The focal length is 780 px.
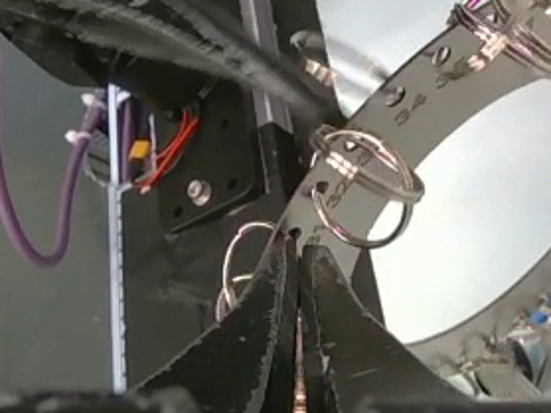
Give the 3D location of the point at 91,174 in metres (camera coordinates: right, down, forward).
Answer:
(-0.120, -0.021, 0.511)

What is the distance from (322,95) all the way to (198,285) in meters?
0.282

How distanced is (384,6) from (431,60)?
0.892ft

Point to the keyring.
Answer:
(427, 97)

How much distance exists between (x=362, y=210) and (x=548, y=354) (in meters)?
0.176

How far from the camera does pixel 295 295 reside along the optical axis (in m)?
0.116

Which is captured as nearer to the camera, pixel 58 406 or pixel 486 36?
pixel 58 406

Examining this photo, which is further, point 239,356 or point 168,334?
point 168,334

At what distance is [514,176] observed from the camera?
0.333 meters

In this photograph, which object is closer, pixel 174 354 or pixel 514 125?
pixel 514 125

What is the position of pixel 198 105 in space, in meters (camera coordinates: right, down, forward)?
(-0.044, -0.059, 0.448)

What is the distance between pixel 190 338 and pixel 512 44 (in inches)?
11.50

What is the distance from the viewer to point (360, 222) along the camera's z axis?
0.160m

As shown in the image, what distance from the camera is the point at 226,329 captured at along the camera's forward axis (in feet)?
0.330

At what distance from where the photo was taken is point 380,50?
39.9cm

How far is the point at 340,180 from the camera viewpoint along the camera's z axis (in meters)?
0.155

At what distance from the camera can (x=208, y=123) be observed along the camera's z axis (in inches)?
17.45

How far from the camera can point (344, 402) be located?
0.246ft
